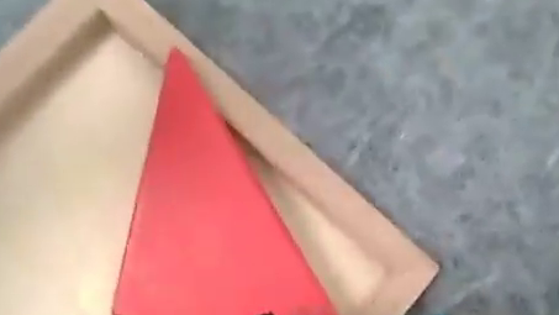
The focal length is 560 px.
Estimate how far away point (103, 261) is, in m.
0.150
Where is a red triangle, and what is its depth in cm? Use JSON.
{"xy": [210, 239], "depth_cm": 14.2}
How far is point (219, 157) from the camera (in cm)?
14.3
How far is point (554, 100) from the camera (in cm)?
17.2
